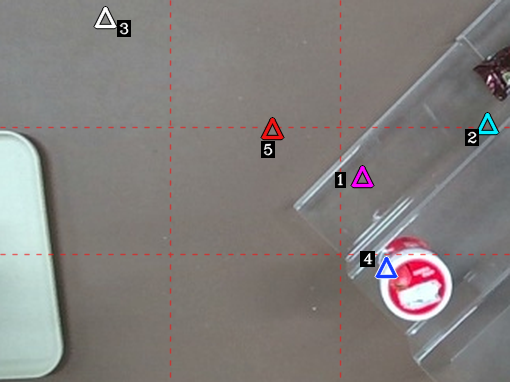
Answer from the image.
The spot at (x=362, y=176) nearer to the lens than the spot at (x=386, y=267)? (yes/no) no
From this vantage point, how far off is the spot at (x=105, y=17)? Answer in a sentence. The distance from the camera to the spot at (x=105, y=17) is 63.7 cm.
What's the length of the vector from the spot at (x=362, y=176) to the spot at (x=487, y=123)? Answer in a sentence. The real-world distance between the spot at (x=362, y=176) and the spot at (x=487, y=123) is approximately 13.4 cm.
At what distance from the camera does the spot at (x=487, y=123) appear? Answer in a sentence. The depth at the spot at (x=487, y=123) is 58.4 cm.
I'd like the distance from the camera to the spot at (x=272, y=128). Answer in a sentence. The range from the camera to the spot at (x=272, y=128) is 62.2 cm.
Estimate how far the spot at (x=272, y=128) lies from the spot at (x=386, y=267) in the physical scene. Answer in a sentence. The actual distance between the spot at (x=386, y=267) and the spot at (x=272, y=128) is close to 23.8 cm.
